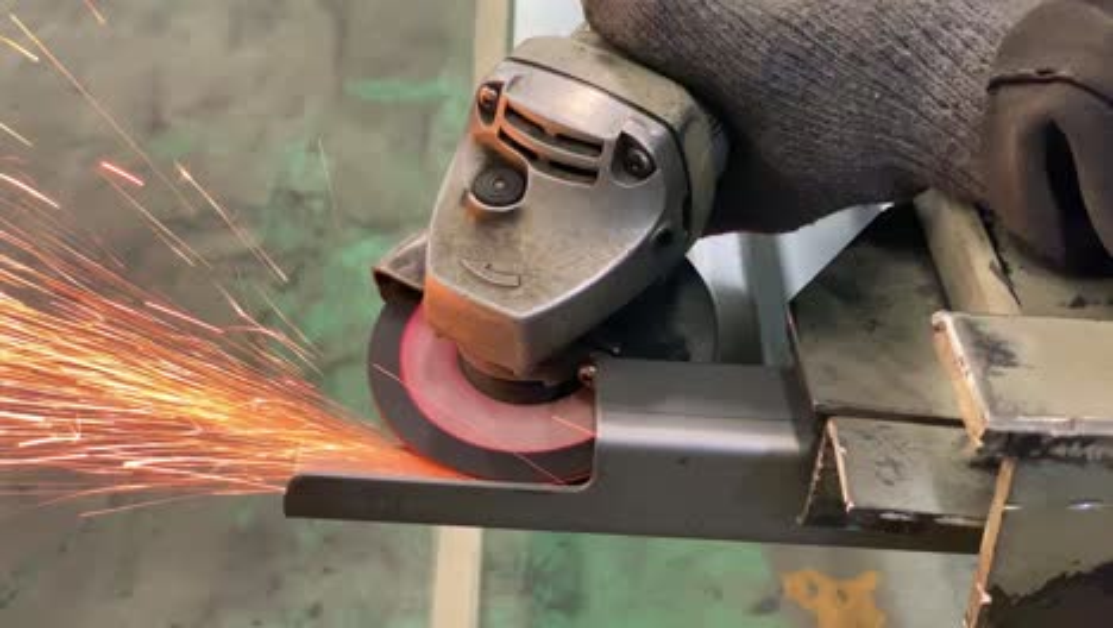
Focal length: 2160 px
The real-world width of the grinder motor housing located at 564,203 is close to 6.5 cm.
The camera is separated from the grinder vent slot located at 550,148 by 56.5 cm.
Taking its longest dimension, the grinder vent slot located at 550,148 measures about 2.7 cm.
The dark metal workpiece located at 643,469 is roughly 4.5 cm across.
